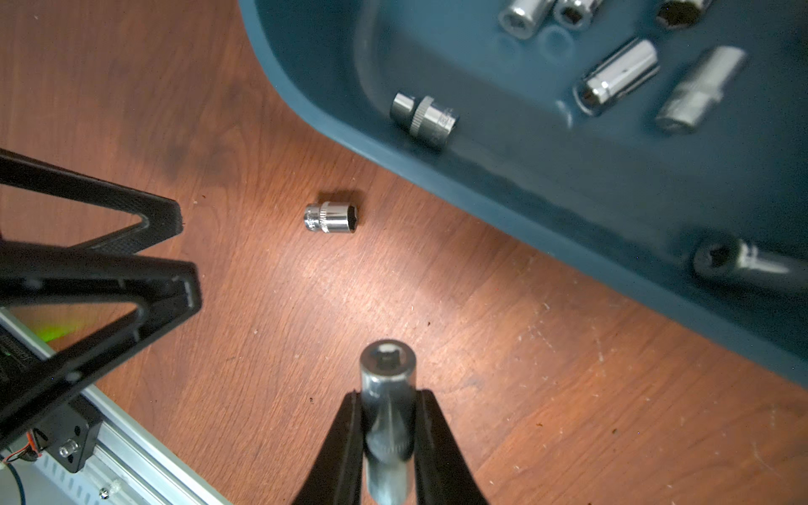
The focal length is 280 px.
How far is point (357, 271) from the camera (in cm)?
16.1
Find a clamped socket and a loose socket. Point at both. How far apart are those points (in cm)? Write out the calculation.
Clamped socket: pixel (387, 372), depth ≈ 7.8 cm
Loose socket: pixel (332, 217), depth ≈ 14.4 cm
Gap across the image ≈ 5.5 cm
Depth gap = 14.4 − 7.8 = 6.6 cm
Total distance = √(gap across the image² + depth gap²) = √(5.5² + 6.6²) = 8.6 cm
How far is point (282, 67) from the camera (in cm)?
8.4
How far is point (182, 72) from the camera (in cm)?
16.3
